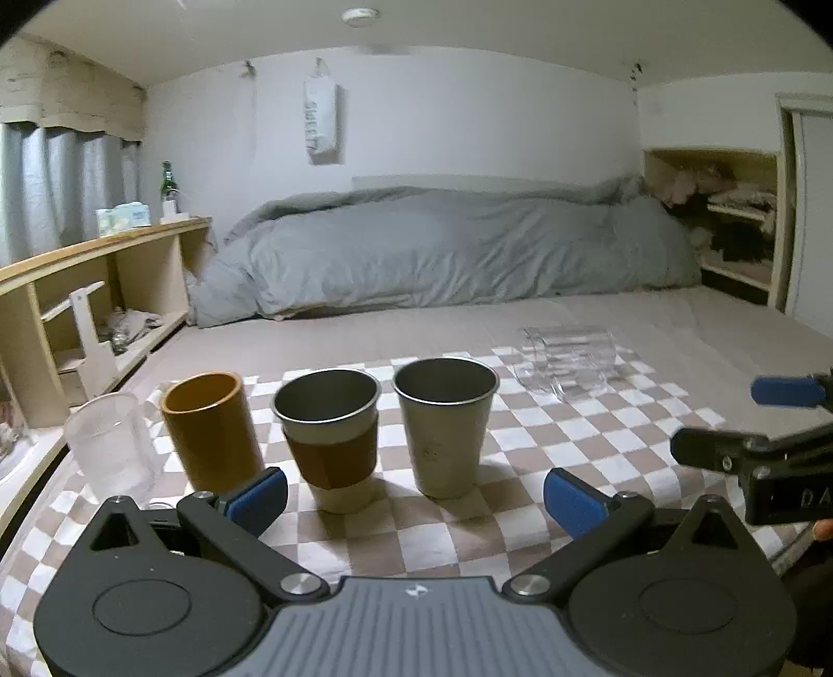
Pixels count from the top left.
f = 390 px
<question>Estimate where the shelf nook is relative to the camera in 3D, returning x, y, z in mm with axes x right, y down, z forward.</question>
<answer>[1455, -697, 1256]</answer>
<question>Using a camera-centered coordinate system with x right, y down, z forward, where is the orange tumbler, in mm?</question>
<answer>[-145, 32, 248]</answer>
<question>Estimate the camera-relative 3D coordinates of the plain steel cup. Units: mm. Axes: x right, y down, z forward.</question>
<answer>[21, 33, 284]</answer>
